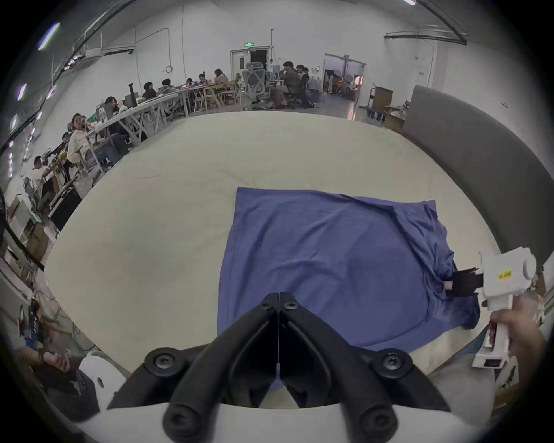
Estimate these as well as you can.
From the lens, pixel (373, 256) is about 28 centimeters away.
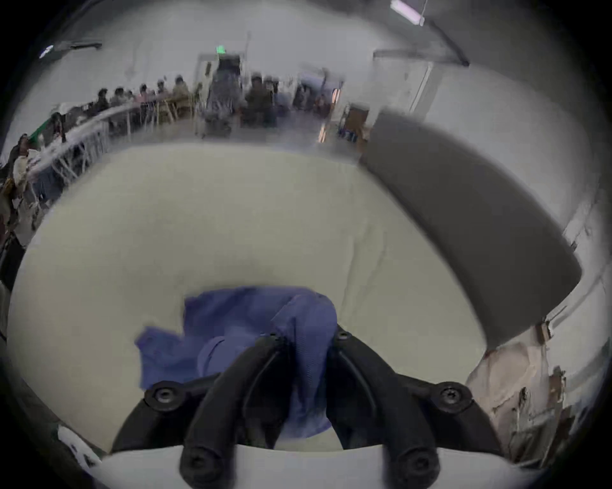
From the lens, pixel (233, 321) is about 30 centimeters away.
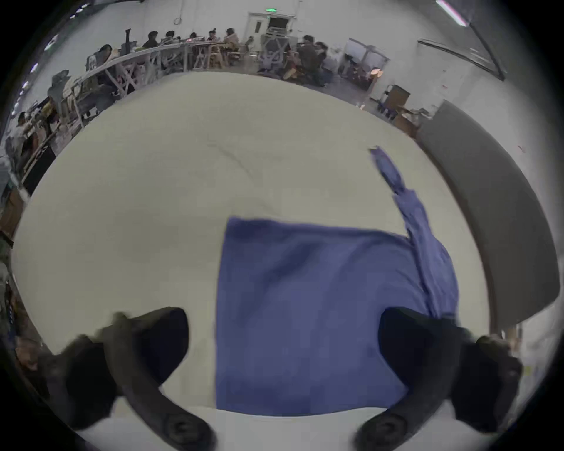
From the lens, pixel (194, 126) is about 34 centimeters away.
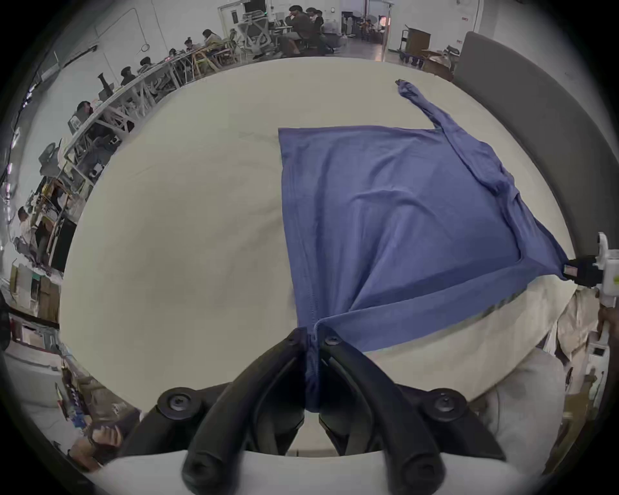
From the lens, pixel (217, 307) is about 20 centimeters away.
